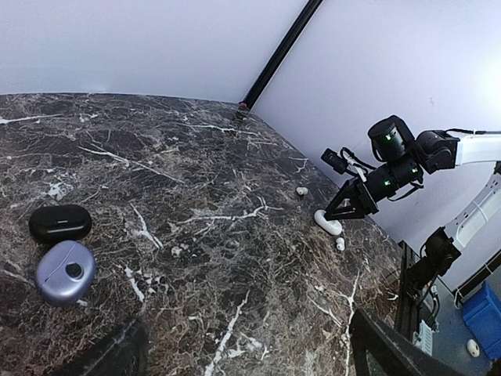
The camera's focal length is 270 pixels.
Which side of the fingers is the matte lavender case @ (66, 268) on, and how far over? Measure in cm. Answer: Left 14.9 centimeters.
How much reach is still needed along the approach axis to get level with the matte lavender case? Measure in cm. Answer: Around 7.6 centimeters.
